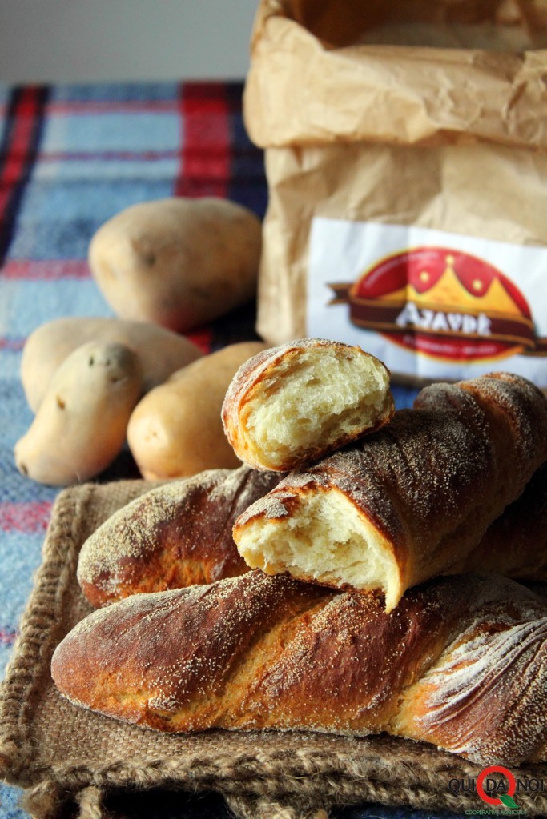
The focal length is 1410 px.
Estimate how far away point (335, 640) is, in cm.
51.0
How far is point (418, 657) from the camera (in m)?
0.51
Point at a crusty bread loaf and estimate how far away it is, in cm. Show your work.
Pixel: (170, 537)
Edges: (80, 585), (280, 476)
Size in pixels = sqrt((280 - 80)^2 + (585 - 476)^2) = 228 px
Real size: about 9.0 cm
Distance = focal length * real size / size in pixels = 1410 * 9.0 / 228 = 55.7 cm
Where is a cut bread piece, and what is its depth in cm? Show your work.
Pixel: (304, 402)
Edges: (224, 429), (388, 374)
Size in pixels = sqrt((388 - 224)^2 + (429 - 374)^2) = 173 px
Real size: about 6.4 cm
Distance = focal length * real size / size in pixels = 1410 * 6.4 / 173 = 52.2 cm
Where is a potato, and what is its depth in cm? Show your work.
Pixel: (104, 330)
Edges: (22, 356), (196, 345)
Size in pixels = sqrt((196 - 22)^2 + (356 - 345)^2) = 174 px
Real size: about 9.1 cm
Distance = focal length * real size / size in pixels = 1410 * 9.1 / 174 = 73.7 cm
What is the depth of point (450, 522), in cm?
51.6
